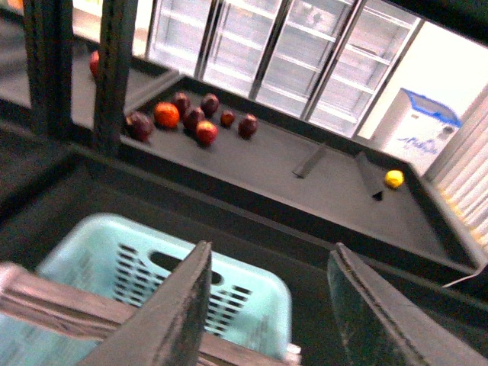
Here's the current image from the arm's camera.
If the red apple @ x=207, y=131 stays put, which way does the yellow lemon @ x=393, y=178 go to reach it, right or left?
Answer: left
With the gripper camera view in mind, would the red apple be wider than 3 cm? Yes or no?
Answer: yes
